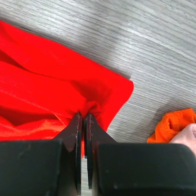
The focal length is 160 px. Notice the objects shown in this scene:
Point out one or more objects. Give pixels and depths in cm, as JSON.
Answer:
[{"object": "red t-shirt", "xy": [6, 81], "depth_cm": 14.2}, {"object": "orange cloth", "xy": [173, 122], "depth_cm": 16.8}]

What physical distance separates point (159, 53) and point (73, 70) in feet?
0.261

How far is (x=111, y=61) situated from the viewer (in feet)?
0.486

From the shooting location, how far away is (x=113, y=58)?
14.7 cm

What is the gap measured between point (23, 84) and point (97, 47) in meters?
0.076

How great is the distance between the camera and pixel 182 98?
17.3 cm

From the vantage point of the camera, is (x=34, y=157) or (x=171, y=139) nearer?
(x=34, y=157)

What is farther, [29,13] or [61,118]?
[61,118]

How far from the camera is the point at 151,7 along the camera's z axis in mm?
127

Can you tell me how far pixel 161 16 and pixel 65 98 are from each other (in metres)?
0.108

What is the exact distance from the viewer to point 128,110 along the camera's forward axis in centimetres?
17.8

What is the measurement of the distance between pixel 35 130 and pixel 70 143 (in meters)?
0.104

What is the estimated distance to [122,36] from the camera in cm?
13.7

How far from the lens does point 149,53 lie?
0.481ft

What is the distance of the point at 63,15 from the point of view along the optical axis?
12.6 cm

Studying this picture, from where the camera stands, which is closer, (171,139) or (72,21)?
(72,21)

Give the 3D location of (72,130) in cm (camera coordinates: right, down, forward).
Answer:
(-1.6, 2.0, 10.0)

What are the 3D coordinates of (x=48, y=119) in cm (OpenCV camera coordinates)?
(-5.1, 2.3, 16.4)
